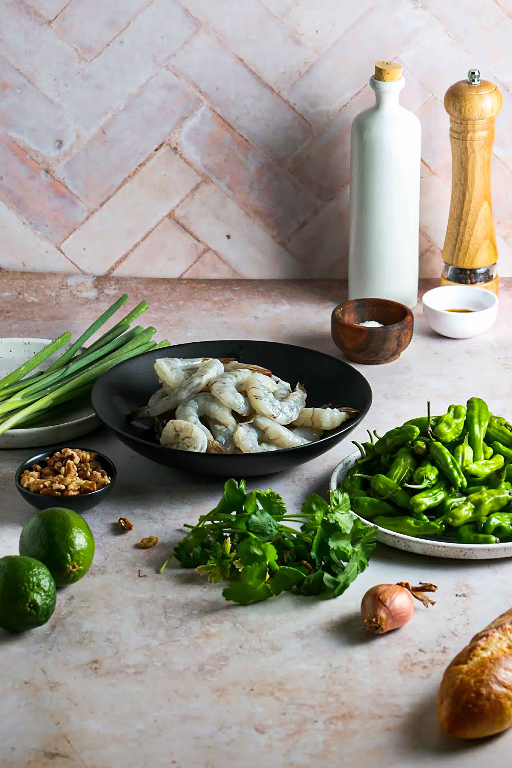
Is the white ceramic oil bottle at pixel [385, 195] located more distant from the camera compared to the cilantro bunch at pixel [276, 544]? Yes
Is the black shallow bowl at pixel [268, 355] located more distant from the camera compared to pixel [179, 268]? No
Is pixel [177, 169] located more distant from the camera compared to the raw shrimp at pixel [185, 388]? Yes
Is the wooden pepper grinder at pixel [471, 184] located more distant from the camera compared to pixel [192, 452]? Yes
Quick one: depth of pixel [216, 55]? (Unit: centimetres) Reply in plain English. Along the camera's viewing axis, pixel [216, 55] is 164.8 centimetres out.
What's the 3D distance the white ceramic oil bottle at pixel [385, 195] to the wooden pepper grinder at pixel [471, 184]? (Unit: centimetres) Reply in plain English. Taking depth into account, the white ceramic oil bottle at pixel [385, 195] and the wooden pepper grinder at pixel [471, 184] are 9.9 centimetres apart.
